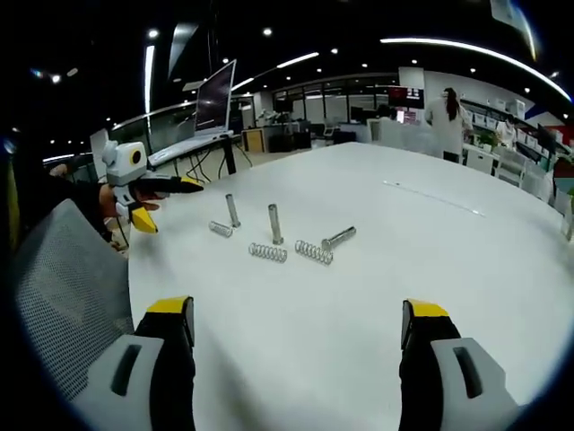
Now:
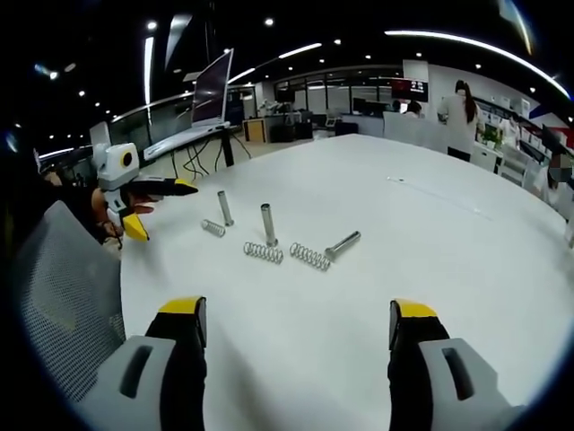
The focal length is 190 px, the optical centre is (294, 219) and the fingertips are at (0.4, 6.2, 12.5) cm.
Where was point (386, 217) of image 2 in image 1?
[382, 217]
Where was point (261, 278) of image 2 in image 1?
[265, 277]
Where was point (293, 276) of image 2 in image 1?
[296, 273]
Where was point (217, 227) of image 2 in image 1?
[224, 228]
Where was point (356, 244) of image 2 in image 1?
[352, 239]
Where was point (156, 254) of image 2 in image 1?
[162, 254]
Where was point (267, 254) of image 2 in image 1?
[271, 253]
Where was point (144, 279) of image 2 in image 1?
[151, 276]
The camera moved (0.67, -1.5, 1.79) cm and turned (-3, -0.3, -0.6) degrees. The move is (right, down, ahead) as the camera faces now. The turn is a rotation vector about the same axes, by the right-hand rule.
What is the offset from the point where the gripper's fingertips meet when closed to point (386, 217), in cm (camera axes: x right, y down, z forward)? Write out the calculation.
In image 1: (382, 217)
Lens distortion: small
Corrected for the turn = (382, 217) rotated by (3, 0.3, 0.6) degrees = (383, 208)
Shift in y = 208 − 217 = -9 px, too small to triangulate
Depth by eye ≈ 28.7 cm
Right of the camera ≈ 15.1 cm
Down from the camera ≈ -0.3 cm
From the fingertips = (right, down, depth) − fingertips = (15.1, -0.3, 28.7) − (0.4, 6.2, 12.5) = (14.7, -6.5, 16.2) cm
Would closing now pinch that exact spot? no
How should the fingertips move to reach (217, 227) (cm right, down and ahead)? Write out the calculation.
In image 1: (224, 228)
Lens distortion: small
Corrected for the turn = (224, 228) rotated by (3, 0.3, 0.6) degrees = (225, 217)
Shift in y = 217 − 227 = -10 px
Pixels from centre = 217 − 219 = -2 px
Depth = (focal length × move down − pixels from centre × move ahead) ÷ shift = (190 × (-1.5) − (-2) × 1.79) ÷ (-10) = (-285 − (-3.58)) ÷ (-10) = -281.42 ÷ (-10) = 28.1 cm
Right of the camera ≈ -12.1 cm
Down from the camera ≈ 1.2 cm
From the fingertips = (right, down, depth) − fingertips = (-12.1, 1.2, 28.1) − (0.4, 6.2, 12.5) = (-12.5, -5.0, 15.6) cm
Would closing now pinch that exact spot? no
